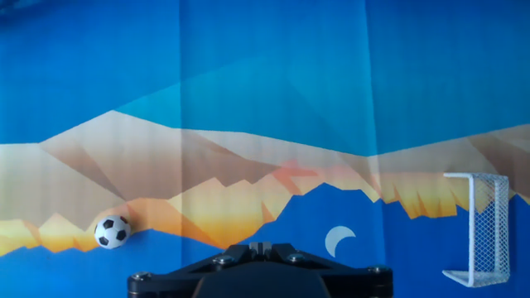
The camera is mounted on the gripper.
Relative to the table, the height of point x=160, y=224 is 0.0 in.
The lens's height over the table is 17.1 in.
